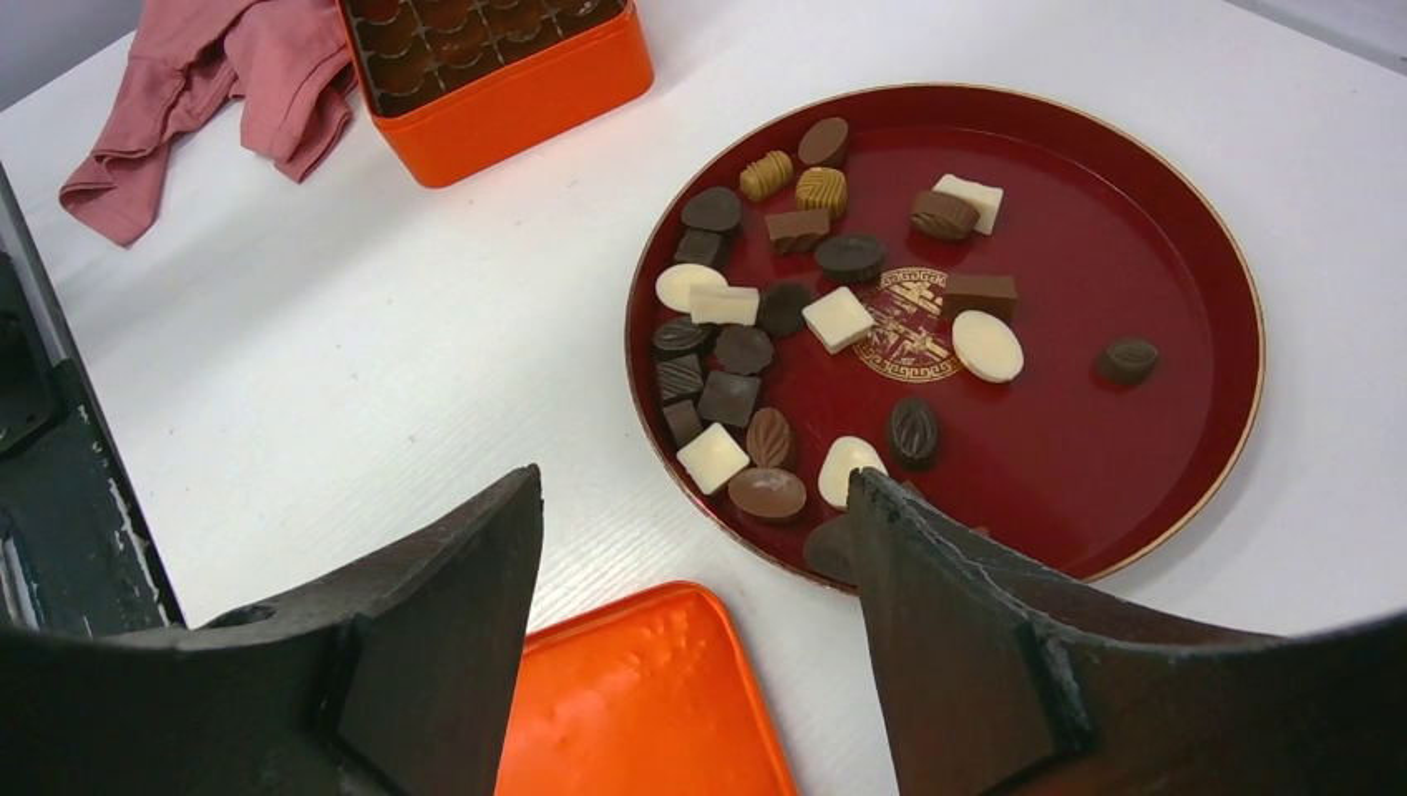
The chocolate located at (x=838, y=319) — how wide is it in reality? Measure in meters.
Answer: Around 0.029 meters, I'd say.
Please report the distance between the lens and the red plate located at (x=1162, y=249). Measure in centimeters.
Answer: About 36.9 centimeters from the camera.
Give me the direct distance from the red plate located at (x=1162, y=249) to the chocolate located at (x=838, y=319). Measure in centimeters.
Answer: The distance is about 17.3 centimeters.
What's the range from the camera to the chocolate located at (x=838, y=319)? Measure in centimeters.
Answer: About 36.5 centimeters.
